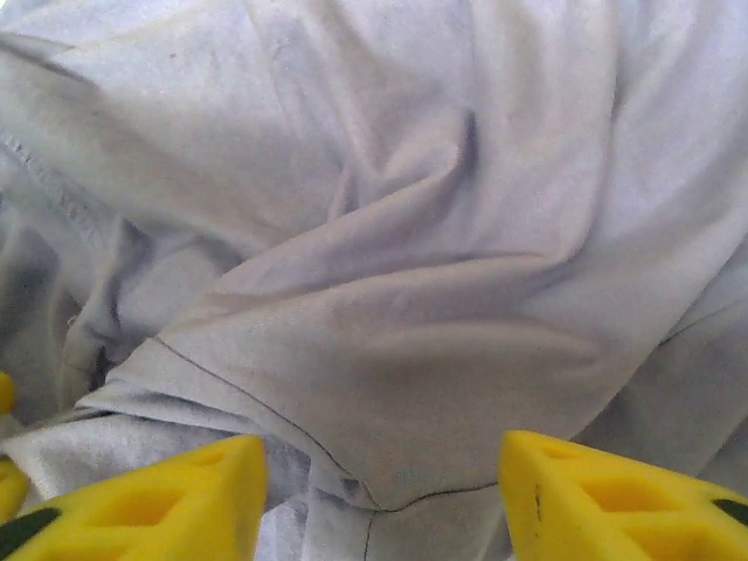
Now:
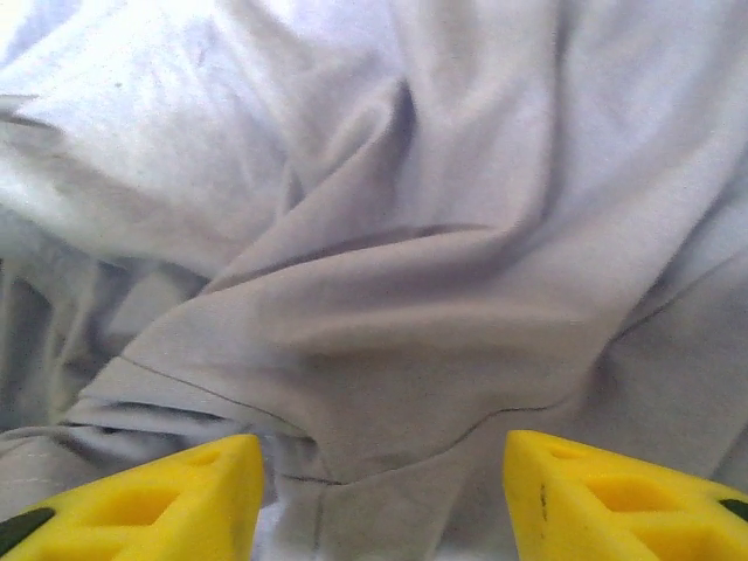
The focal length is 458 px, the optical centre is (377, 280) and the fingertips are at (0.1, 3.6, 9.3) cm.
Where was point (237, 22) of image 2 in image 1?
[324, 30]
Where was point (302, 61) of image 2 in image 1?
[377, 78]
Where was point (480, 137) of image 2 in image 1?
[540, 178]
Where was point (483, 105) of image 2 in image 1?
[546, 152]
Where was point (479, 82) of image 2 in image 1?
[544, 131]
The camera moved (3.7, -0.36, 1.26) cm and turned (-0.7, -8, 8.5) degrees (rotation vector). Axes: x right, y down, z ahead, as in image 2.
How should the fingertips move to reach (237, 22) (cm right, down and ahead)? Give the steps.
Match in image 1: (324, 30)
Lens distortion: small
Corrected for the turn = (324, 30) rotated by (0.7, 8, -8.5) degrees = (351, 32)
Parallax in x = 351 - 237 = 114 px
Pixels from centre = 351 - 377 = -26 px
Depth = (focal length * move right - pixels from centre * move ahead) / parallax = (458 * 3.7 - (-26) * 1.26) / 114 = (1694.6 - (-32.76)) / 114 = 1727.36 / 114 = 15.2 cm
Right of the camera = (x - centre x) * depth / focal length = (237 - 377) * 15.2 / 458 = -4.6 cm
Down from the camera = (y - centre y) * depth / focal length = (22 - 280) * 15.2 / 458 = -8.6 cm
Offset = (right, down, depth) - fingertips = (-4.6, -8.6, 15.2) - (0.1, 3.6, 9.3) = (-4.7, -12.2, 5.9) cm
Between the fingers? no
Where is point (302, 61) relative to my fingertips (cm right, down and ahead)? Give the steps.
Match in image 1: (377, 78)
Lens distortion: small
Corrected for the turn = (377, 78) rotated by (0.7, 8, -8.5) degrees = (411, 68)
Parallax in x = 411 - 302 = 109 px
Pixels from centre = 411 - 377 = 34 px
Depth = (focal length * move right - pixels from centre * move ahead) / parallax = (458 * 3.7 - 34 * 1.26) / 109 = (1694.6 - 42.84) / 109 = 1651.76 / 109 = 15.2 cm
Right of the camera = (x - centre x) * depth / focal length = (302 - 377) * 15.2 / 458 = -2.5 cm
Down from the camera = (y - centre y) * depth / focal length = (61 - 280) * 15.2 / 458 = -7.3 cm
Offset = (right, down, depth) - fingertips = (-2.5, -7.3, 15.2) - (0.1, 3.6, 9.3) = (-2.6, -10.9, 5.9) cm
Between the fingers? no
